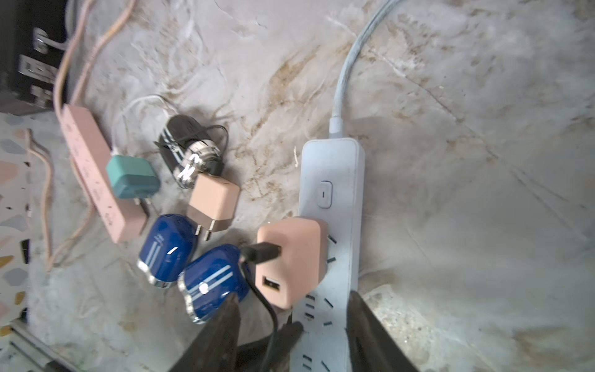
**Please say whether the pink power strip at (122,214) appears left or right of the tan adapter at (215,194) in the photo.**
left

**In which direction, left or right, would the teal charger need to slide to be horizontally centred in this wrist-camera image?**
right

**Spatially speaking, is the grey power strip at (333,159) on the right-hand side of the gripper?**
Yep

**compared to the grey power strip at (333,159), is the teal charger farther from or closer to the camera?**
farther

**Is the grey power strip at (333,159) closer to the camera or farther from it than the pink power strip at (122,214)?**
closer

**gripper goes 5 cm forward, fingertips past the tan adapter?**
Nope

